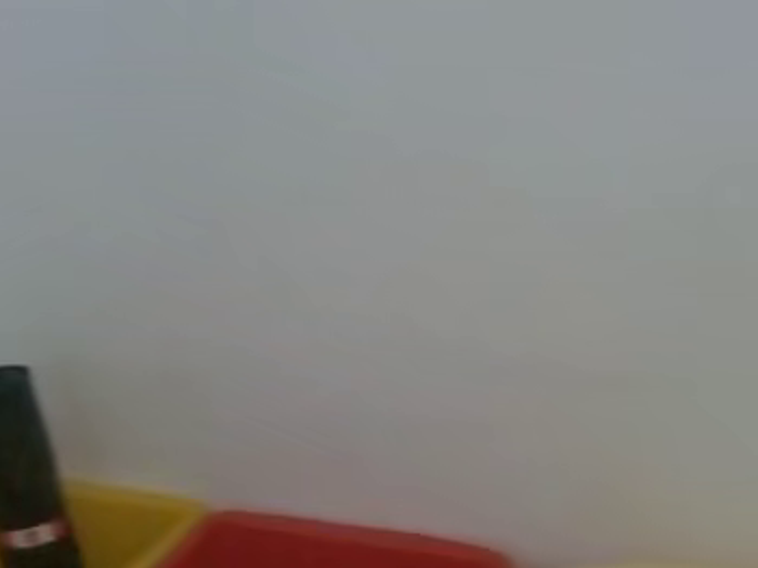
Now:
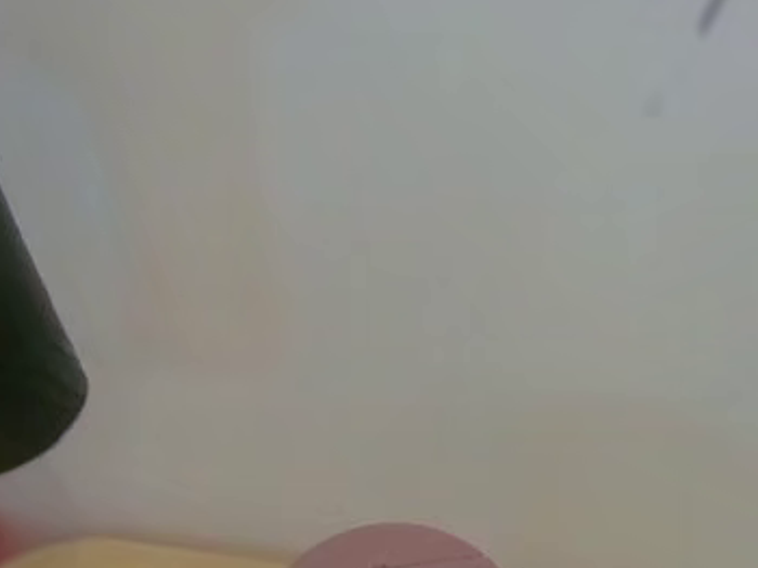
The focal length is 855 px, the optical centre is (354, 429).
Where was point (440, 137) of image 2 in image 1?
out of view
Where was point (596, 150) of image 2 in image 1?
out of view
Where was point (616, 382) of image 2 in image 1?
out of view
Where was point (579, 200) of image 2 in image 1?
out of view
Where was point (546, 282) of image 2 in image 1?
out of view
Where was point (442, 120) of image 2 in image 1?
out of view
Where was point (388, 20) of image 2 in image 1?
out of view
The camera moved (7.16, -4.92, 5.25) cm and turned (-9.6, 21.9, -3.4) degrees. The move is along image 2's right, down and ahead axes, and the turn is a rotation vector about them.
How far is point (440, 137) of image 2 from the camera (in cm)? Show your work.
In image 1: out of view, so can't triangulate
Depth by eye ~ 27.0 cm
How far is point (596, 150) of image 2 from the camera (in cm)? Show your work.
In image 1: out of view, so can't triangulate
Depth by eye ~ 26.8 cm
